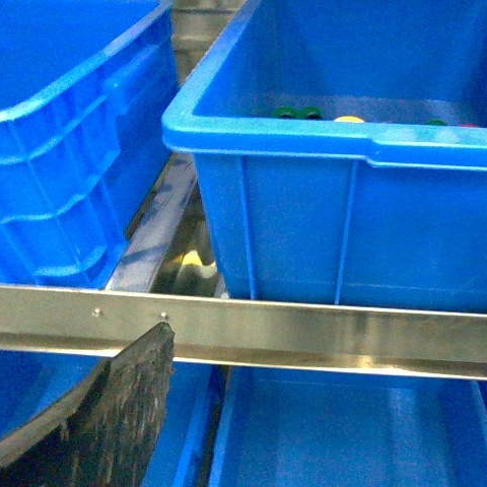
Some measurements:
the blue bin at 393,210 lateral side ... Right
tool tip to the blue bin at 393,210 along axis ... 15 centimetres
